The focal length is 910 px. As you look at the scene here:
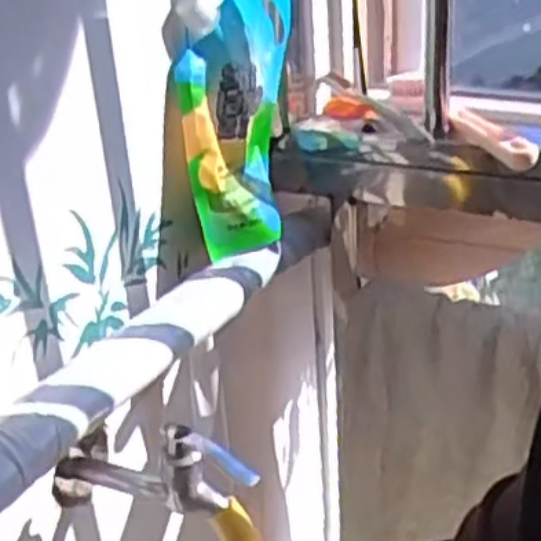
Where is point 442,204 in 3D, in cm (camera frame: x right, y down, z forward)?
(14.9, -5.7, 79.4)

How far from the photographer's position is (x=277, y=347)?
38.13 inches

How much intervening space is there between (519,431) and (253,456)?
0.311 metres

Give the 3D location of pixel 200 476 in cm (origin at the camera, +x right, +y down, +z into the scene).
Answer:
(-4.6, 13.5, 59.9)

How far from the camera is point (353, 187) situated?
2.832 ft

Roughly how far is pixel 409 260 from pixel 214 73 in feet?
1.274

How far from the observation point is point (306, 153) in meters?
0.816

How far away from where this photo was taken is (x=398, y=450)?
88.9 centimetres

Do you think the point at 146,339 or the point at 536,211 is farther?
the point at 536,211

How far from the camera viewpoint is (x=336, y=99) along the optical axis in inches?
32.13

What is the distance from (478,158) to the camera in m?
0.739

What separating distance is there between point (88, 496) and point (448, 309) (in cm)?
36.5

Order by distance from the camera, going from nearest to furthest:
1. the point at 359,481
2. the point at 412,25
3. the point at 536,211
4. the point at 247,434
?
the point at 536,211, the point at 359,481, the point at 247,434, the point at 412,25

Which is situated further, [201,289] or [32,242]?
[201,289]

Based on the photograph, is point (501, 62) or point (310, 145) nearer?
point (310, 145)

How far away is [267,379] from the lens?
98.0cm

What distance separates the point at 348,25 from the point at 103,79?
69.3cm

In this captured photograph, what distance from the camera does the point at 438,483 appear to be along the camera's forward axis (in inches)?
36.24

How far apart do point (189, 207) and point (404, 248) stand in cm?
34.4

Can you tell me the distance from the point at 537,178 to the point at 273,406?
1.343ft

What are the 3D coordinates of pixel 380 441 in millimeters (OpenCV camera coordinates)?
(106, 164, 879)

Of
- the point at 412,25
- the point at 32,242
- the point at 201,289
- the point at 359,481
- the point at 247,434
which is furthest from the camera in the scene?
the point at 412,25

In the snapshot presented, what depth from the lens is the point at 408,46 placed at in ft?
4.307
